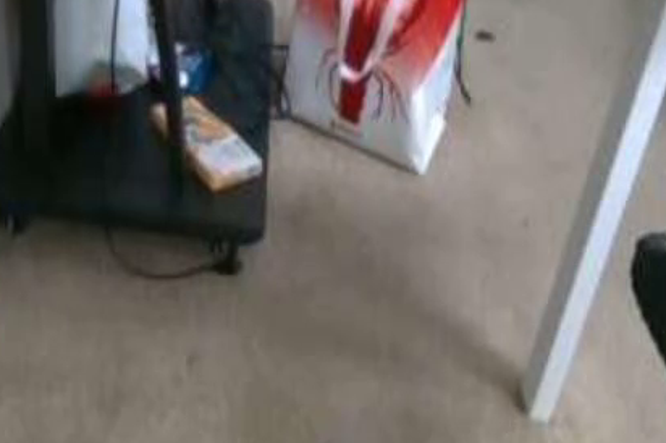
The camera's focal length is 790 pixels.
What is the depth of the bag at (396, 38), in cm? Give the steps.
True span ≈ 28.6 cm
Endpoints: (294, 18), (456, 50)
Span in the image = √((456 - 294)² + (50 - 18)²) = 165 px
Depth = focal length · true span / span in the image = 790 · 28.6 / 165 = 136.9 cm
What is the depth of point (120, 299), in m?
1.085
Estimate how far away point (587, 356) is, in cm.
112.4
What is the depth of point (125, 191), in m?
1.135
